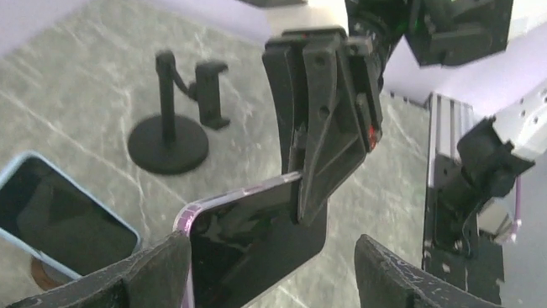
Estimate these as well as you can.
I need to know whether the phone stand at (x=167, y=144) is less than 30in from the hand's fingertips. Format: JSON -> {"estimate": true}
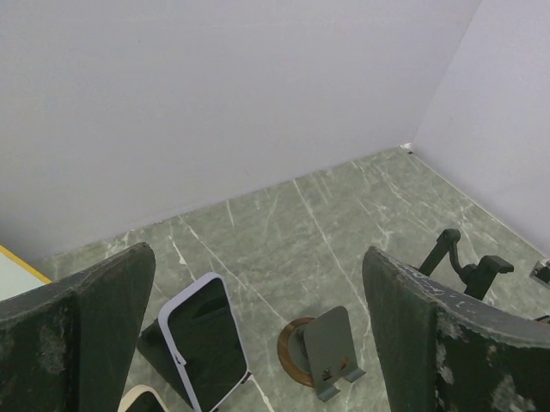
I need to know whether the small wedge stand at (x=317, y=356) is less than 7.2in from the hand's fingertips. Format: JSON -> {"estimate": false}
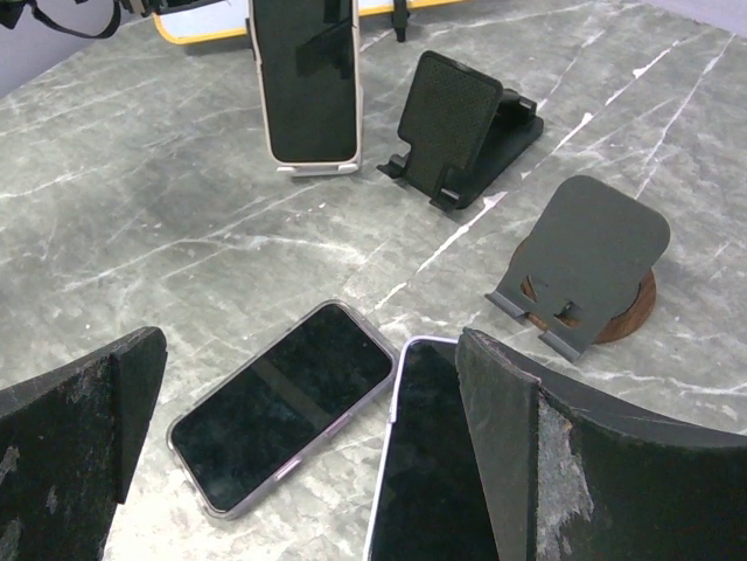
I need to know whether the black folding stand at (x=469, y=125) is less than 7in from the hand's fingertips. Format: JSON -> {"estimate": false}
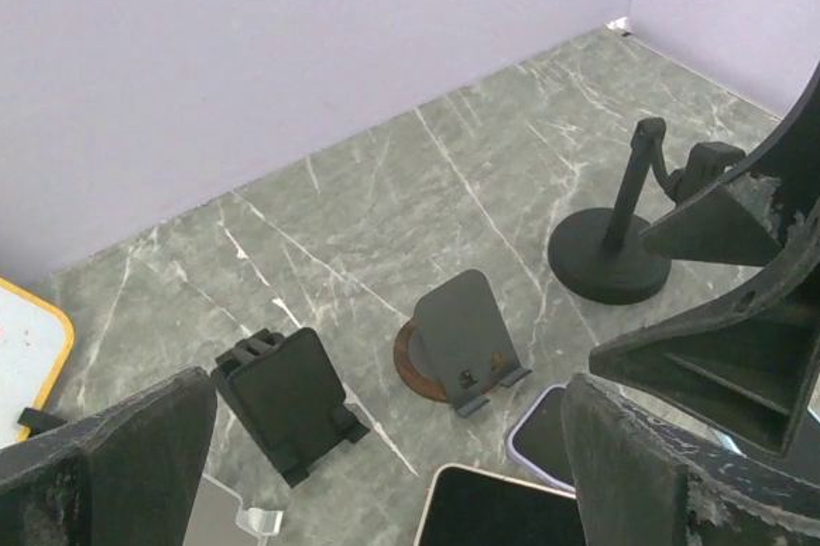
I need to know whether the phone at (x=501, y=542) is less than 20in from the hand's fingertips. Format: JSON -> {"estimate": true}
